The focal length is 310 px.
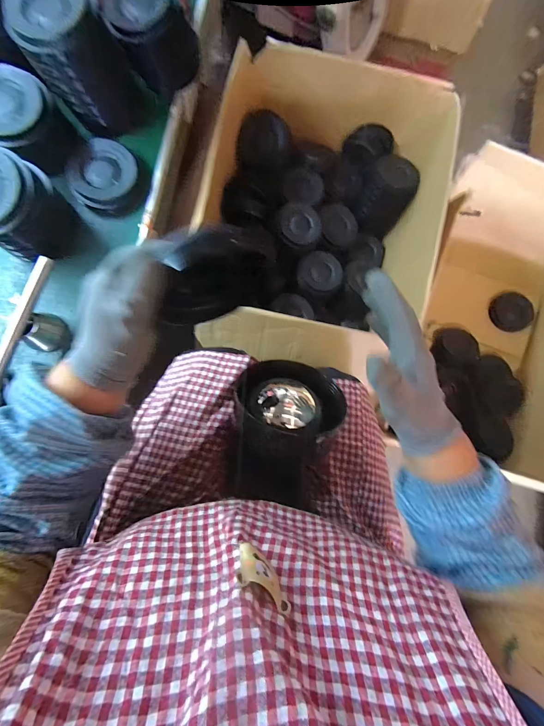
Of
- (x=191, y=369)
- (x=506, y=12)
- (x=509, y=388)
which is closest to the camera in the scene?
(x=191, y=369)

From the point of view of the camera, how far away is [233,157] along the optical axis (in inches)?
29.70

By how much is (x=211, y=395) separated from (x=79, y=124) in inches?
21.66

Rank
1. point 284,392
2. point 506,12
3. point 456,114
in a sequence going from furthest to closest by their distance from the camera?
1. point 506,12
2. point 456,114
3. point 284,392

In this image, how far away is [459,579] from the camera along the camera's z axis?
0.29m

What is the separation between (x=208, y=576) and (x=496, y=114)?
2191 mm

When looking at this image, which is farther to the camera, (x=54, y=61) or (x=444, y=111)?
(x=444, y=111)

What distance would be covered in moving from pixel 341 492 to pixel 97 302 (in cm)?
35.1

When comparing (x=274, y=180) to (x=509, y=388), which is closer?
(x=274, y=180)

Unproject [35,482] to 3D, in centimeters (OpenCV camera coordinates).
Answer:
(-19.3, 9.8, 24.9)

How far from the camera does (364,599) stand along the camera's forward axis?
225mm

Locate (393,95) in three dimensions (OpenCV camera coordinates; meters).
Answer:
(0.288, -0.635, 0.726)

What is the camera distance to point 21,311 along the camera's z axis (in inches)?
16.86

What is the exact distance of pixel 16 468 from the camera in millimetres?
244

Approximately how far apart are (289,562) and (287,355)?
0.40 meters

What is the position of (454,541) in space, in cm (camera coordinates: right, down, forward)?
(16.7, 16.3, 27.9)

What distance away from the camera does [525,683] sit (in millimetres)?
209

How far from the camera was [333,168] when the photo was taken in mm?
884

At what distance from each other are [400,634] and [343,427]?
0.780 ft

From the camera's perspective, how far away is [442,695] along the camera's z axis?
18.0cm

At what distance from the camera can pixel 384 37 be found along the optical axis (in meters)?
1.24

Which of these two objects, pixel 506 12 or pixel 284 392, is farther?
pixel 506 12

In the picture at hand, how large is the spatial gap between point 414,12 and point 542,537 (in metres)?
2.06
